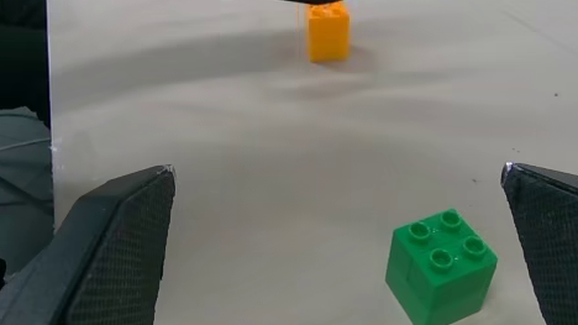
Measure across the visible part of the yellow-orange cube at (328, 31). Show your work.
True size ≈ 3.1 cm
Opposite edges: (306, 31), (348, 31)
Size in pixels = 348 - 306 = 42 px
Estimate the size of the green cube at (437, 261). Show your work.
True size ≈ 4.6 cm
Opposite edges: (419, 221), (463, 316)
Size in pixels = √((463 - 419)² + (316 - 221)²) = 105 px
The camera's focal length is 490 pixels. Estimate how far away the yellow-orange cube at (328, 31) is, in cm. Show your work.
Distance from the camera = focal length · true size / size in pixels = 490 · 3.1 / 42 = 36.2 cm
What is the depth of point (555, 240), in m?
0.083
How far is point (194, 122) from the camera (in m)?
0.319
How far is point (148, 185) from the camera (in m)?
0.086
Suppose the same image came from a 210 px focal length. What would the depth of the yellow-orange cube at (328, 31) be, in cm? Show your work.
Distance from the camera = focal length · true size / size in pixels = 210 · 3.1 / 42 = 15.5 cm
